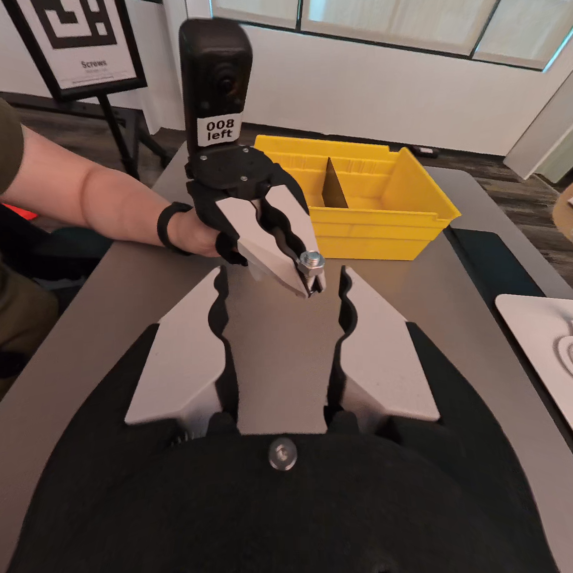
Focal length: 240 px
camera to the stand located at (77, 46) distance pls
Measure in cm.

~55.0 centimetres

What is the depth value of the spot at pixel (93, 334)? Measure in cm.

~27.8 centimetres

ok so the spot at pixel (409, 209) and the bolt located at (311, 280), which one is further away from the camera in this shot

The spot at pixel (409, 209)

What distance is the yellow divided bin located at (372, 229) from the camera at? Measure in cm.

~34.1 centimetres

